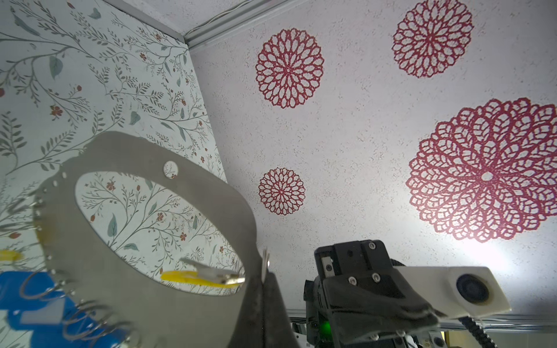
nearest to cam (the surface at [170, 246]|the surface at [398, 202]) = surface at [170, 246]
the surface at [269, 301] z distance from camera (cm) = 7.3
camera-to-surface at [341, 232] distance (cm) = 69.1
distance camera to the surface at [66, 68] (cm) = 28.3
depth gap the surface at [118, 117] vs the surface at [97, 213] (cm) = 5.7
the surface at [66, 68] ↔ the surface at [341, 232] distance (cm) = 77.7
